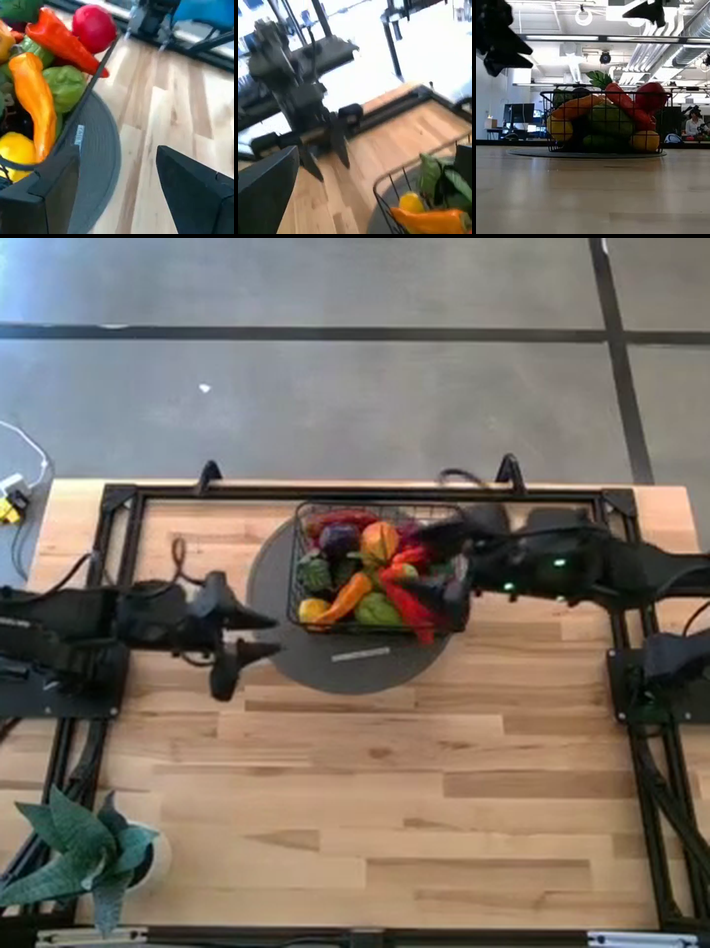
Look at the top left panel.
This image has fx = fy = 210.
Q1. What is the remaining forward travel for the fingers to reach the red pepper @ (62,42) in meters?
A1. 0.165 meters

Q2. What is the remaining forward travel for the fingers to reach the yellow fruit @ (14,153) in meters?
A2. 0.073 meters

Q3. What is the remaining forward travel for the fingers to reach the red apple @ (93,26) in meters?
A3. 0.210 meters

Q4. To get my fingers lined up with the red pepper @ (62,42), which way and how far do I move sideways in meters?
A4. left: 0.058 meters

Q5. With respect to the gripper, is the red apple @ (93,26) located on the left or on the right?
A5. left

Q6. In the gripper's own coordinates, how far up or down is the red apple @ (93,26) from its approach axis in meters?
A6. up: 0.076 meters

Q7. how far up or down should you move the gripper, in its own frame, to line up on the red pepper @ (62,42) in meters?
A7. up: 0.055 meters

